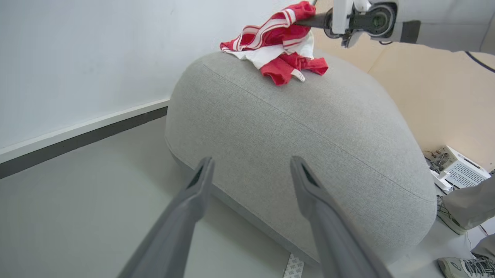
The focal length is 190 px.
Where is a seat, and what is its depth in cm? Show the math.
Location: (309, 127)
Edge pixels: (192, 63), (426, 234)
Apparent size = sqrt((426 - 192)**2 + (234 - 63)**2) = 290 px
True size ~ 51.1 cm
Depth = focal length * true size / apparent size = 190 * 51.1 / 290 = 33.5 cm
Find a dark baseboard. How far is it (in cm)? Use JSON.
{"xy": [77, 139], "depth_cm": 47.0}
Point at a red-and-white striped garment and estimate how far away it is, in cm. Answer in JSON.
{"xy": [278, 42], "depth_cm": 37.1}
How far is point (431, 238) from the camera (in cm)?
72.6
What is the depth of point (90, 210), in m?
0.390
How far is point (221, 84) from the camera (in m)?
0.339
